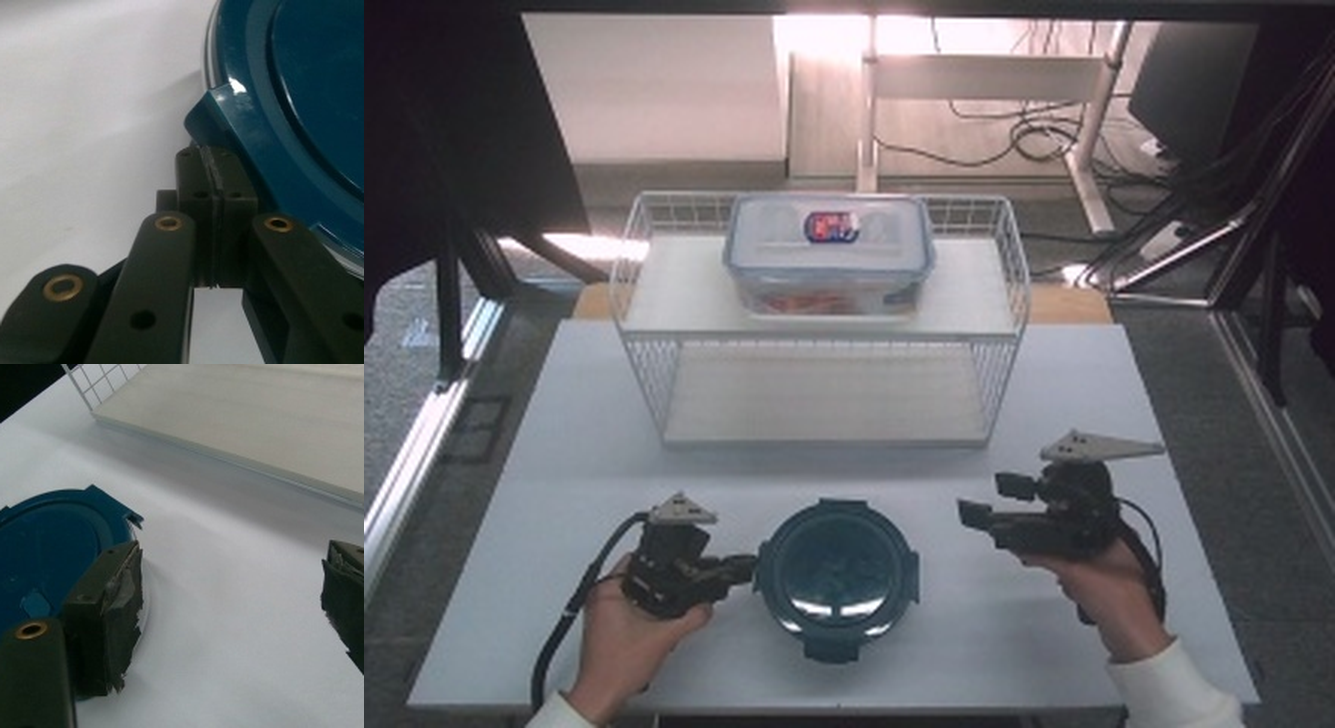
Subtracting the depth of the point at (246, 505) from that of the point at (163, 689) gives -0.061 metres.
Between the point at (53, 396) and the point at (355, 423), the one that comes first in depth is the point at (355, 423).
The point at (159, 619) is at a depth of 0.236 metres.
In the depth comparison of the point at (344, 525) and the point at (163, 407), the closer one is the point at (344, 525).
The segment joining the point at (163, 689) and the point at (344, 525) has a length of 0.167 metres.
